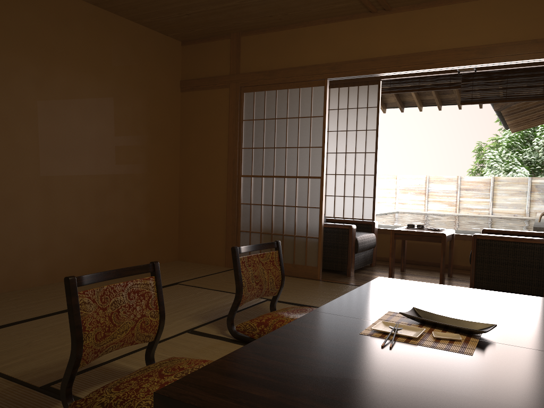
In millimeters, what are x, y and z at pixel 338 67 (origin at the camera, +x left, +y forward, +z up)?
(-623, 4403, 1367)

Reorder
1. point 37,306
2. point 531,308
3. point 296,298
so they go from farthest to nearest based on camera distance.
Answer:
point 296,298 → point 37,306 → point 531,308

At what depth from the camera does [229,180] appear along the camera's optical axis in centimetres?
508

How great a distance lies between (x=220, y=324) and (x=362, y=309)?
1.20m

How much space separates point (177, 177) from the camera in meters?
5.41

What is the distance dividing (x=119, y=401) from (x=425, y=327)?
1195mm

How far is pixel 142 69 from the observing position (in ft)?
15.9

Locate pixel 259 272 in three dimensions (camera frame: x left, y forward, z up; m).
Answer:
(0.08, 2.95, -0.37)

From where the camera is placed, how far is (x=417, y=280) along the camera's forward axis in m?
4.72

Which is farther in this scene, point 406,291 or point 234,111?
point 234,111

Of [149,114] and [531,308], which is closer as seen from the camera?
[531,308]

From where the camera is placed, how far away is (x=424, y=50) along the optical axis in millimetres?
4029

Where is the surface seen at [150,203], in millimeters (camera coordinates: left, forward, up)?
(1304, 5061, 104)

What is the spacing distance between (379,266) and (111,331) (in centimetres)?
403

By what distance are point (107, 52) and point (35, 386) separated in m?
3.34

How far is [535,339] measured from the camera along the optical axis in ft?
5.89

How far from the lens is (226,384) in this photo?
1.30m

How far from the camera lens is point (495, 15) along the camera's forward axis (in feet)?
12.3

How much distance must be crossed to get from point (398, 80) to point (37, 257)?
4513 mm

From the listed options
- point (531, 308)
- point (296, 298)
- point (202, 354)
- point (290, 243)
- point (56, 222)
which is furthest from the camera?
point (290, 243)

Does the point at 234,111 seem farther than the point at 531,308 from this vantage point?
Yes

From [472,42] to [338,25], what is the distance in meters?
1.22

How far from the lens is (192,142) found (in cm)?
532
